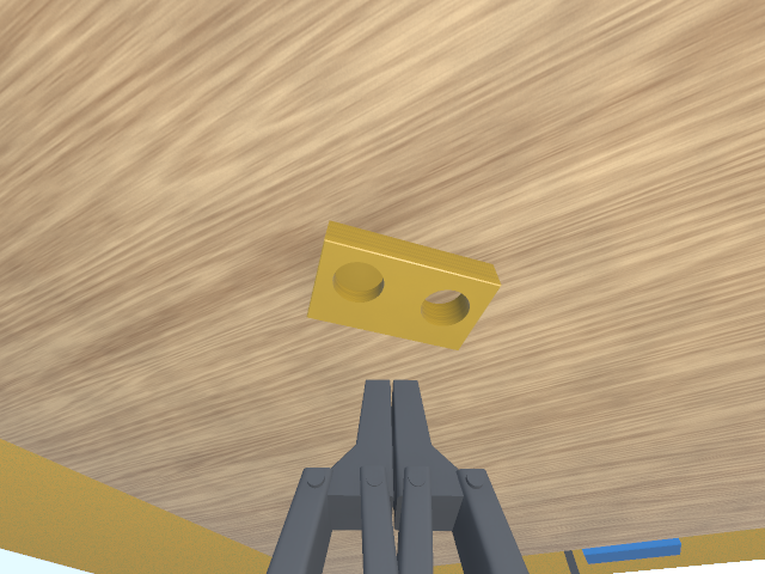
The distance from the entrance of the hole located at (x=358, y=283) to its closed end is 0.9 cm.
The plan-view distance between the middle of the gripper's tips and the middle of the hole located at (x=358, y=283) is 1.6 cm.
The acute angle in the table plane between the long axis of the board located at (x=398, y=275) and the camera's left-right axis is 17 deg.
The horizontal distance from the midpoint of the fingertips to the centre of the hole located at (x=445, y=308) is 3.0 cm.
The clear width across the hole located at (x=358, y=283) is 2.5 cm.
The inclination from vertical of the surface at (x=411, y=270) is 89 deg.
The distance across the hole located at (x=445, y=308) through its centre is 2.5 cm.
